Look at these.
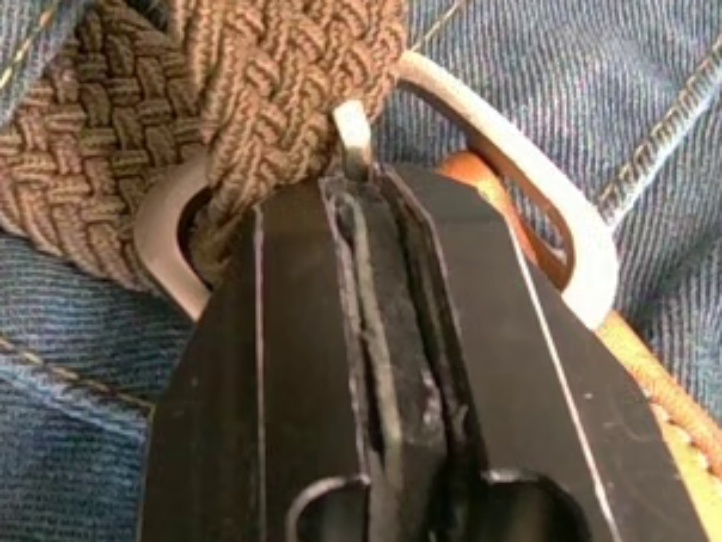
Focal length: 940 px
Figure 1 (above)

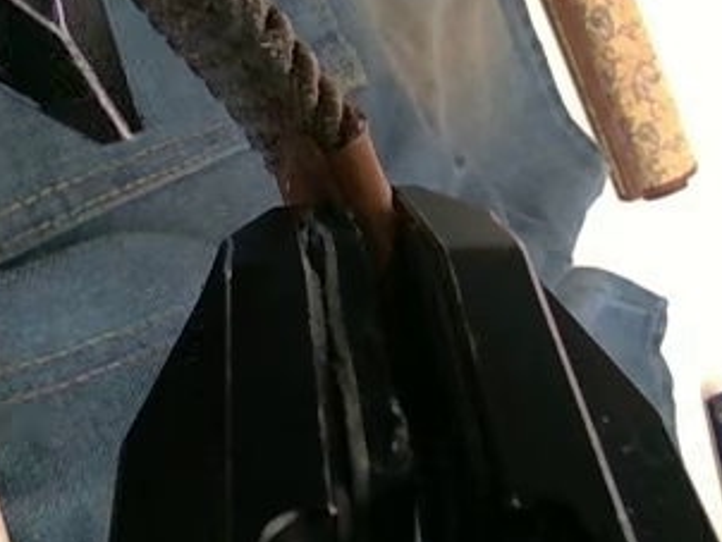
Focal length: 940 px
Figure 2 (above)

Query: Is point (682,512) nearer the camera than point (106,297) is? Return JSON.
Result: {"estimate": true}
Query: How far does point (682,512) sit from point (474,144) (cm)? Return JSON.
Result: {"estimate_cm": 32.0}
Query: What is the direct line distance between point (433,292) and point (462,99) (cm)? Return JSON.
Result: {"estimate_cm": 31.7}
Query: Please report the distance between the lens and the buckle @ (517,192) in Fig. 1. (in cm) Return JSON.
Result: {"estimate_cm": 10.5}
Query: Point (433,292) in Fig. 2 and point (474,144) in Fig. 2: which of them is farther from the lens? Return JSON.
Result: {"estimate": "point (474,144) in Fig. 2"}
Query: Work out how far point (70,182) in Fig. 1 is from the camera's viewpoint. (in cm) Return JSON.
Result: {"estimate_cm": 9.7}
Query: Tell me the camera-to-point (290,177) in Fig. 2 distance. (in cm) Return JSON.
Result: {"estimate_cm": 9.8}
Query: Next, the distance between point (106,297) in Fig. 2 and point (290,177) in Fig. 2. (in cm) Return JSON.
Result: {"estimate_cm": 10.4}
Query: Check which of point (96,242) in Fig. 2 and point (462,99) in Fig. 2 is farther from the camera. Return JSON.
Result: {"estimate": "point (462,99) in Fig. 2"}
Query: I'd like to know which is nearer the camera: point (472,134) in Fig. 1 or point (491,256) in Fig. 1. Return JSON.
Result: {"estimate": "point (491,256) in Fig. 1"}
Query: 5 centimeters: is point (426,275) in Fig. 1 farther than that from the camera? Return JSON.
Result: {"estimate": true}
